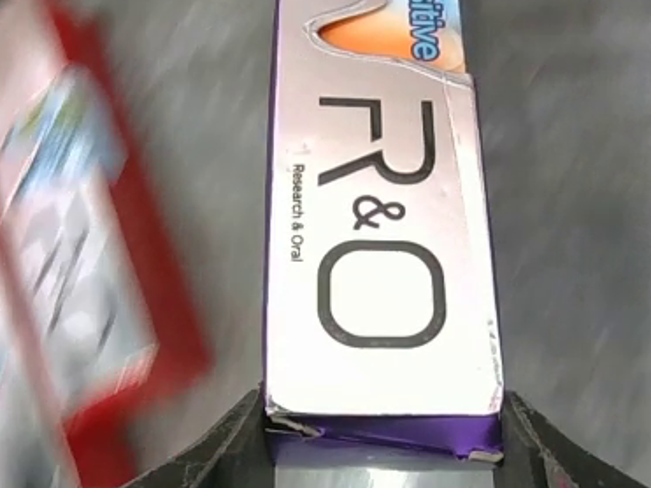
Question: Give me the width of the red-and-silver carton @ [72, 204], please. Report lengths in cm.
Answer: 6.0 centimetres

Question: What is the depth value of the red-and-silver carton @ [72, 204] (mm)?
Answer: 263 millimetres

